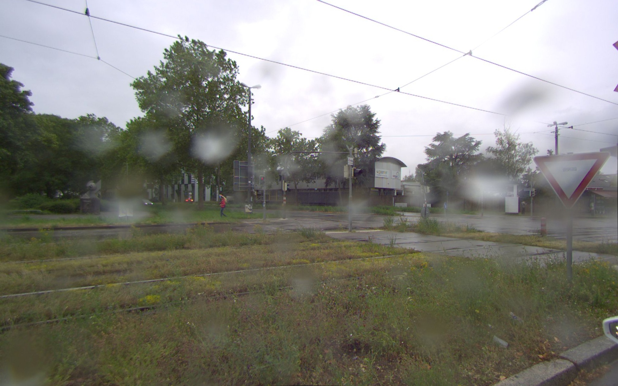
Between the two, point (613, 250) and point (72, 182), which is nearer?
point (613, 250)

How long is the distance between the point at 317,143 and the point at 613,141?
141ft

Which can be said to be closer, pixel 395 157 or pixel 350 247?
pixel 350 247

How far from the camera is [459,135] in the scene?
2947 inches

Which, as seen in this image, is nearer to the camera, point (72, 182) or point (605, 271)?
point (605, 271)

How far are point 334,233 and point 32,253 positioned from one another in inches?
356

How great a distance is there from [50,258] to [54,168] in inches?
1912

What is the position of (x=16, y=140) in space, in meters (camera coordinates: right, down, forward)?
(-20.90, -3.77, 22.46)

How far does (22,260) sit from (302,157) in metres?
48.9

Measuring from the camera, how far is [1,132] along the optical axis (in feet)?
71.6

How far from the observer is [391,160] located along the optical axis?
2457 inches

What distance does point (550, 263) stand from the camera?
21.0 feet

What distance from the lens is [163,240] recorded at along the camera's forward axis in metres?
9.23

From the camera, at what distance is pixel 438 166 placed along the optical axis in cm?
5059

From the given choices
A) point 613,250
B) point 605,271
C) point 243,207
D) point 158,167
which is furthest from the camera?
point 158,167

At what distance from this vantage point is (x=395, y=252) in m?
8.21

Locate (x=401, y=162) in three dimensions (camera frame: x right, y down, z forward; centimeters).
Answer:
(1875, -642, 6560)

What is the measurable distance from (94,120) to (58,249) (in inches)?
2713

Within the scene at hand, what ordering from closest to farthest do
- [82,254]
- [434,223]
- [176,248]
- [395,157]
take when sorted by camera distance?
[82,254] → [176,248] → [434,223] → [395,157]

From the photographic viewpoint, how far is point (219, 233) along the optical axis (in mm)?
10305

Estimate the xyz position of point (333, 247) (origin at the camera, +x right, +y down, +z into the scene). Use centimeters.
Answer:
(59, 132, 840)

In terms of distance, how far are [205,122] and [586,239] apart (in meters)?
31.1

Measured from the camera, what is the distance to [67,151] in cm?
4303
